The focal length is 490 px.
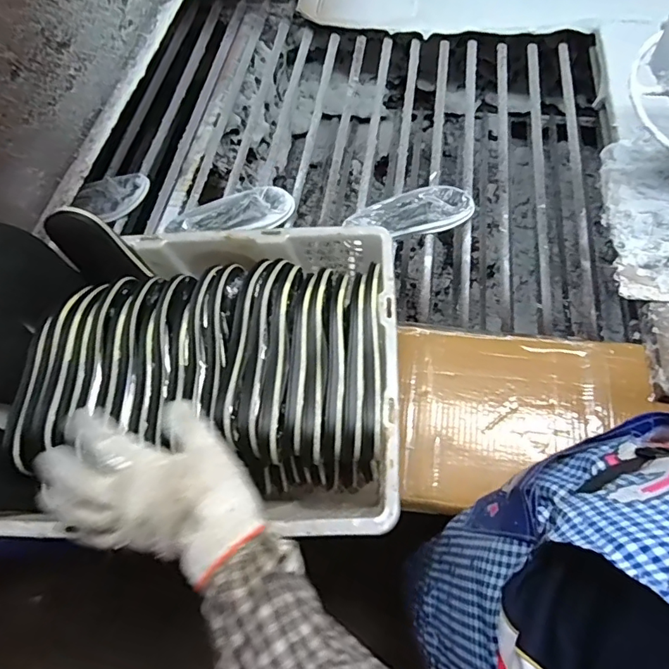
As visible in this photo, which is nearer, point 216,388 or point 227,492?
point 227,492

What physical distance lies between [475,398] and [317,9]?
948mm

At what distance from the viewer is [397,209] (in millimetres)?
851

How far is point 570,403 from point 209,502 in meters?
0.488

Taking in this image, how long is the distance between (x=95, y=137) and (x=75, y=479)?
21.28 inches

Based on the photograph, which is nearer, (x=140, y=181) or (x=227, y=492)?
(x=227, y=492)

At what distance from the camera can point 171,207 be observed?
98.5 centimetres

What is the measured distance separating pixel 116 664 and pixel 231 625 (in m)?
1.396

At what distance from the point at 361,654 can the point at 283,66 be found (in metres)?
1.359

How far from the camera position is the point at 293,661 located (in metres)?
0.364

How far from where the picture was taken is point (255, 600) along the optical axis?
37.5cm

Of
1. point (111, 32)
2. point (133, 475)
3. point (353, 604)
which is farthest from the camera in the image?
point (353, 604)

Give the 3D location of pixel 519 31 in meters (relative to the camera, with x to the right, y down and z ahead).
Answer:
(0.393, -0.642, 0.931)

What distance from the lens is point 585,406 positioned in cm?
65.0

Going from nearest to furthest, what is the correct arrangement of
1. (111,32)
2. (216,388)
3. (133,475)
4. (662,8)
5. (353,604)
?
(133,475) < (216,388) < (111,32) < (662,8) < (353,604)

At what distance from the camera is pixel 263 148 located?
127.5 cm

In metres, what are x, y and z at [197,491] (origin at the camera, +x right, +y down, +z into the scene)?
(-0.105, 0.119, 0.413)

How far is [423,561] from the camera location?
0.716 meters

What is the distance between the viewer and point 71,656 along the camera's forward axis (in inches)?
57.63

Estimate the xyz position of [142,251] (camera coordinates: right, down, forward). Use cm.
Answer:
(-25.4, -11.7, 66.8)

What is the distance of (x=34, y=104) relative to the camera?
0.657 m

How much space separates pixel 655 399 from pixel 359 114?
1.106 m

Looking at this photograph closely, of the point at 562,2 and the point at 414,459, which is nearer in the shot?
the point at 414,459
